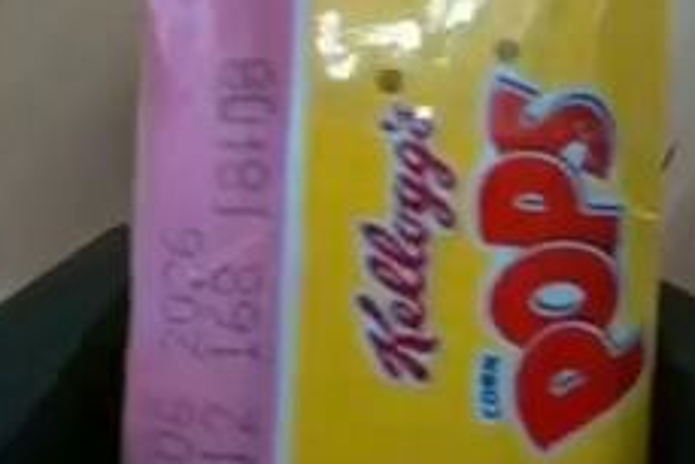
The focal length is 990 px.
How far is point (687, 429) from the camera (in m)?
0.072
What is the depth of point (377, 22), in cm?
6.8
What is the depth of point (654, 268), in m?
0.072
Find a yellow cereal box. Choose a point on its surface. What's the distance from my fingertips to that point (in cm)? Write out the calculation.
Where the fingertips would meet: pixel (349, 274), depth ≈ 11.0 cm
Yellow cereal box: pixel (405, 119), depth ≈ 6.8 cm
Forward = object depth − fingertip depth = 6.8 − 11.0 = -4.2 cm
Right of the fingertips ≈ 0.0 cm
Down from the fingertips ≈ -1.8 cm
Straight-line distance = √(forward² + right² + down²) = √((-4.2)² + 0.0² + (-1.8)²) = 4.6 cm
